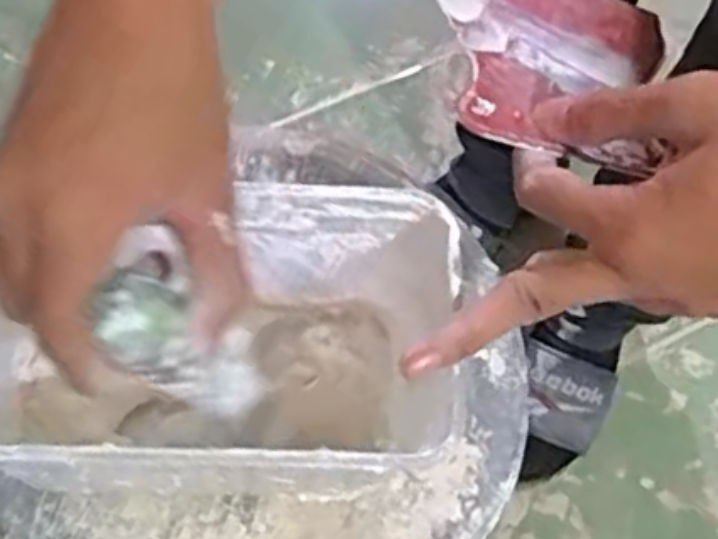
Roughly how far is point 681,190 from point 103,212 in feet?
0.616

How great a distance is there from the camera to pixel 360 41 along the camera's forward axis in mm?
1186

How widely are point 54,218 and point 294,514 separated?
238 millimetres

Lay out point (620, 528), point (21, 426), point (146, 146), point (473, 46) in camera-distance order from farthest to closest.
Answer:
point (620, 528)
point (21, 426)
point (473, 46)
point (146, 146)

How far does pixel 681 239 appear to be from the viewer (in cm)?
33.3

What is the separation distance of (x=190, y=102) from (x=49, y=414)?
0.700ft

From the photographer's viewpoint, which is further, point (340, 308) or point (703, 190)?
point (340, 308)

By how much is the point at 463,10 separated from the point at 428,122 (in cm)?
70.5

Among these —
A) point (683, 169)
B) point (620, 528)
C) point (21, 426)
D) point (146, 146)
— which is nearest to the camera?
point (146, 146)

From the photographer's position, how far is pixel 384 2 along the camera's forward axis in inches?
47.40

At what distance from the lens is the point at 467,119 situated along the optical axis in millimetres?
379

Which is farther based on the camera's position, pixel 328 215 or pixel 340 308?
pixel 340 308

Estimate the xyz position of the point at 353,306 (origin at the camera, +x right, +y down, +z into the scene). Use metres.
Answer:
(-0.003, 0.018, 0.492)

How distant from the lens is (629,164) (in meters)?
0.395

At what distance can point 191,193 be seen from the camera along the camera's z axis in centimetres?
31.4

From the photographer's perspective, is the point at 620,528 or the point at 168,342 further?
the point at 620,528

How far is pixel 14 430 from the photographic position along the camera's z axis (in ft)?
1.502

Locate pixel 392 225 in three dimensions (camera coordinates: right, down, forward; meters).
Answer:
(0.014, -0.018, 0.408)

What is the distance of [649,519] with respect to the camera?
3.094ft

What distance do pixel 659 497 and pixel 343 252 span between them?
645 mm

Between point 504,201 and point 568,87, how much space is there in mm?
602

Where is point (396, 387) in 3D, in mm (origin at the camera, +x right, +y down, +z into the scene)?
(18, 56, 470)

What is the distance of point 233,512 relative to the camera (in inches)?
18.70
